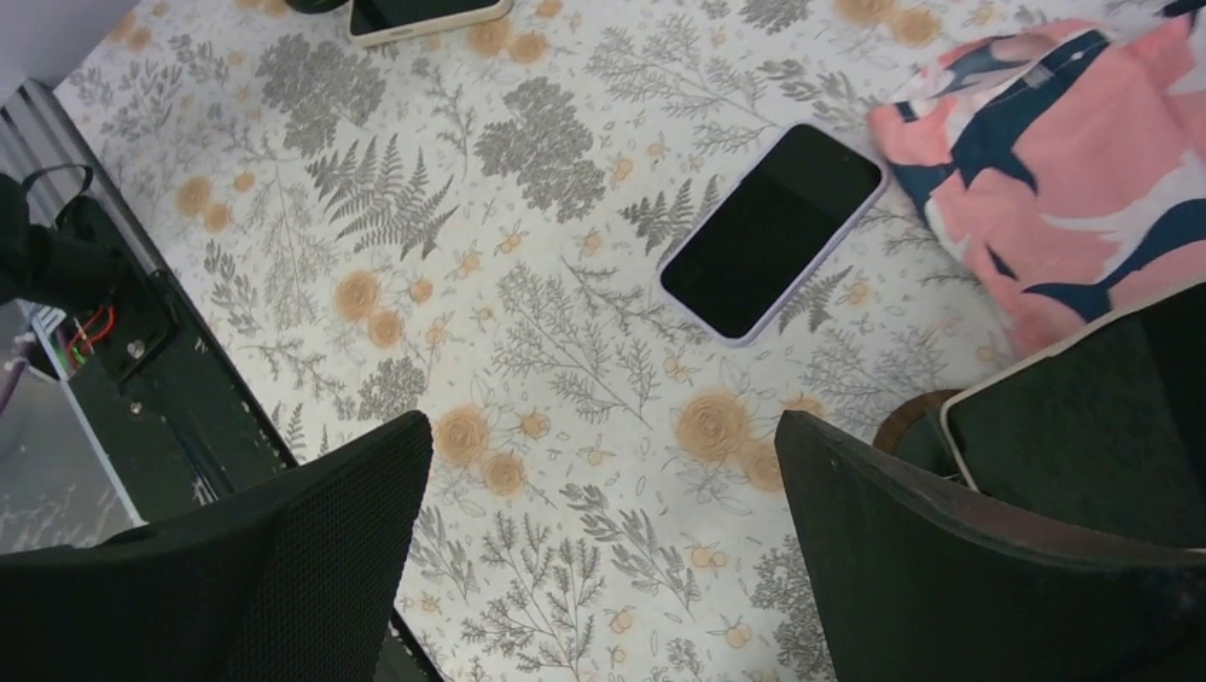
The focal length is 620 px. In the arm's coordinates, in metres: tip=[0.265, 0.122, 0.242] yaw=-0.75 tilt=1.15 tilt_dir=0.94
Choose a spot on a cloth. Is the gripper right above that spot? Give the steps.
Cloth: pixel (1040, 135)
Spot straight below the gripper: (714, 477)
Gap right in the image ≈ 0.192 m
Gap up in the image ≈ 0.181 m
Image right, in the arm's axes = (cos(yaw), sin(yaw)) = (cos(-0.75), sin(-0.75)) = (0.732, -0.682)
Image up, in the arm's axes = (-sin(yaw), cos(yaw)) = (0.682, 0.732)
Move = gap right · image right + gap up · image up = 0.192 · (0.732, -0.682) + 0.181 · (0.682, 0.732) = (0.264, 0.002) m
Goal = tip + move = (0.265, 0.122) + (0.264, 0.002) = (0.529, 0.124) m
Length of the move = √(0.264² + 0.002²) = 0.264 m
Lined up (within 0.02 m)? 0.264 ≥ 0.02, so no
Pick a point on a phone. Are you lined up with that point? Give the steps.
Phone: pixel (751, 252)
Spot straight below the gripper: (714, 477)
Gap right in the image ≈ 0.031 m
Gap up in the image ≈ 0.138 m
Image right, in the arm's axes = (cos(yaw), sin(yaw)) = (cos(-0.75), sin(-0.75)) = (0.732, -0.682)
Image up, in the arm's axes = (-sin(yaw), cos(yaw)) = (0.682, 0.732)
Move = gap right · image right + gap up · image up = 0.031 · (0.732, -0.682) + 0.138 · (0.682, 0.732) = (0.117, 0.080) m
Goal = tip + move = (0.265, 0.122) + (0.117, 0.080) = (0.382, 0.202) m
Length of the move = √(0.117² + 0.080²) = 0.142 m
Lined up (within 0.02 m)? 0.142 ≥ 0.02, so no
